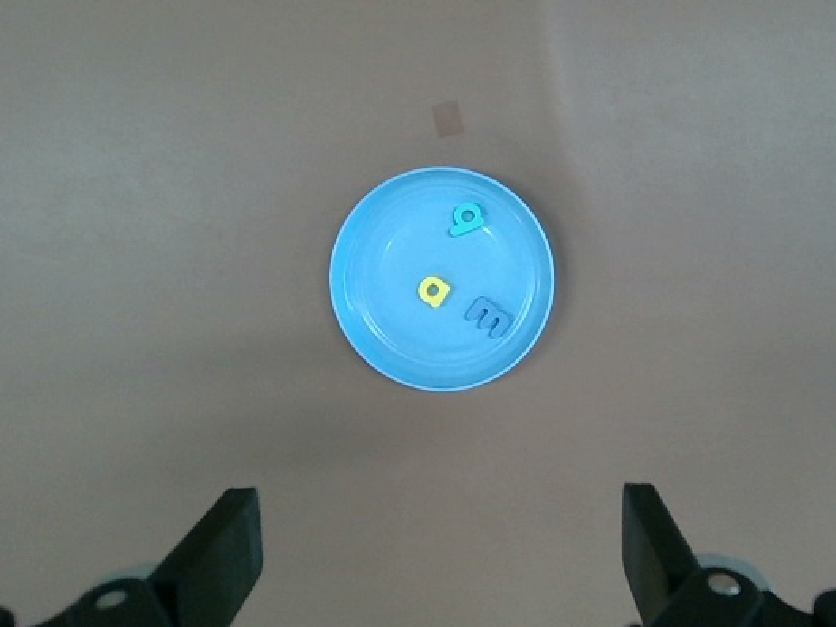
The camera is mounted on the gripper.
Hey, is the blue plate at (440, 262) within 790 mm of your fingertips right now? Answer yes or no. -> Yes
